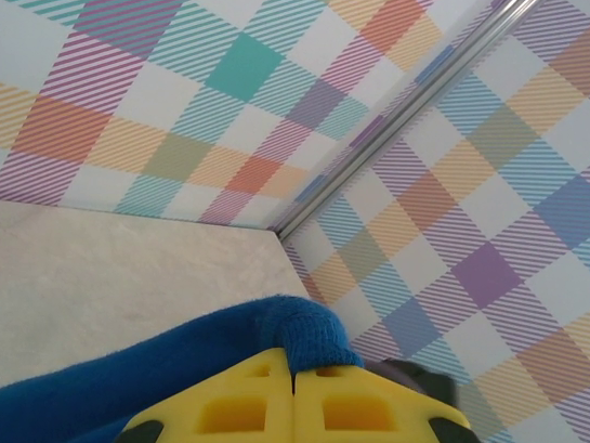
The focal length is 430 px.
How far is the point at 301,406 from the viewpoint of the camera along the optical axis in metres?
0.067

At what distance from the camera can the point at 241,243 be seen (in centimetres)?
84.6

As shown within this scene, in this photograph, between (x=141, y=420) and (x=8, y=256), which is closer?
(x=141, y=420)

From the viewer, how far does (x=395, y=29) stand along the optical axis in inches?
26.08

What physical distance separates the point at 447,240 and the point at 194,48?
55.9 cm

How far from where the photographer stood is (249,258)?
829mm

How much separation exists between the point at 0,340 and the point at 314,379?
477mm

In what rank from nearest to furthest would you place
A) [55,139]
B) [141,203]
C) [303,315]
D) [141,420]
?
[141,420], [303,315], [55,139], [141,203]

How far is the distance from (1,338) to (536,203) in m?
0.778

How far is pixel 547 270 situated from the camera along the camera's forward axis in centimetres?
69.9

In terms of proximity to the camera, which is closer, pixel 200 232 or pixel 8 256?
pixel 8 256

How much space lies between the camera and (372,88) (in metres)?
0.758

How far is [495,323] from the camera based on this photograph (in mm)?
740

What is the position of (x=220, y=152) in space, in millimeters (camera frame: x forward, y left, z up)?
(689, 121, 113)

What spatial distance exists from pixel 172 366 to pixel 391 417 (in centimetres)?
7.4

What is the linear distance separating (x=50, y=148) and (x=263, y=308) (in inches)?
20.38

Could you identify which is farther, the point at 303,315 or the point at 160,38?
the point at 160,38

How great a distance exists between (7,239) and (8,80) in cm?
19.1

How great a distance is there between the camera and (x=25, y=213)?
546 millimetres

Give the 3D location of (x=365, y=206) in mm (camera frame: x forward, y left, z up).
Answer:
(907, -150, 33)

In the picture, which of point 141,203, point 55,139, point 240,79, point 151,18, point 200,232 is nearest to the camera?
point 151,18

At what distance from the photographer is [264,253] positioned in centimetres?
87.5

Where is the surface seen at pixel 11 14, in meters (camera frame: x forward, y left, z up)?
(0.386, 0.265, 0.193)
